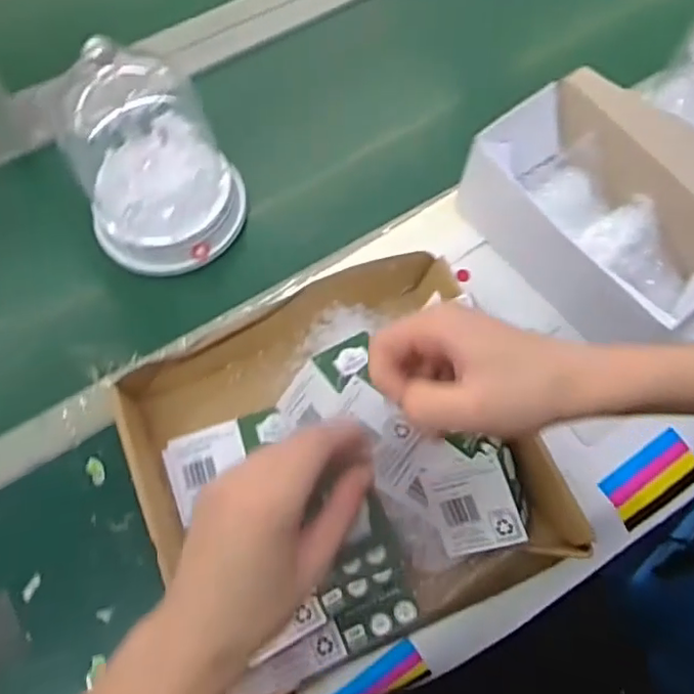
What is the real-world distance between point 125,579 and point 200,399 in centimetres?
16.1

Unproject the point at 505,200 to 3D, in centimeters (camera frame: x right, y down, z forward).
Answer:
(14.5, -13.4, 56.4)

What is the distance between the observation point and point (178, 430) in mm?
554

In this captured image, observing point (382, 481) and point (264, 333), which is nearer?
point (382, 481)

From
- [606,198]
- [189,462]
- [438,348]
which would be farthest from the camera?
[606,198]

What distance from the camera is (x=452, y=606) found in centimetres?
47.8

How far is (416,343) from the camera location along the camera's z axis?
1.105ft

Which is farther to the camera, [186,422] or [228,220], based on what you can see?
[228,220]

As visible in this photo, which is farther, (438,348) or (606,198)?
(606,198)

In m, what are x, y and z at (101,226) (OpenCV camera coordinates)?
(-0.248, -0.122, 0.625)

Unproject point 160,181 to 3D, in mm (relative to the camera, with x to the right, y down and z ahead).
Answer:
(-179, -159, 593)

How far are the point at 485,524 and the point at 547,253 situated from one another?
0.826 ft

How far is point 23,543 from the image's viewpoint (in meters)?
0.513

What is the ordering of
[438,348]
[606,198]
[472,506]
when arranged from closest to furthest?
1. [438,348]
2. [472,506]
3. [606,198]

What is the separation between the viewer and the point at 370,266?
560 millimetres

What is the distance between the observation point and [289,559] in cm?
30.0

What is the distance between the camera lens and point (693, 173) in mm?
528

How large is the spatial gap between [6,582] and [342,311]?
0.360 metres

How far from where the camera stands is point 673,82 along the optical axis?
60.1cm

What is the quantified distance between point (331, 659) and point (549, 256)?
385 millimetres

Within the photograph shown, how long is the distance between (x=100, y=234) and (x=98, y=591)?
343 millimetres

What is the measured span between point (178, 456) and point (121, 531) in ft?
0.261

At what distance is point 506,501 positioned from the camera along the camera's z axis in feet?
1.507
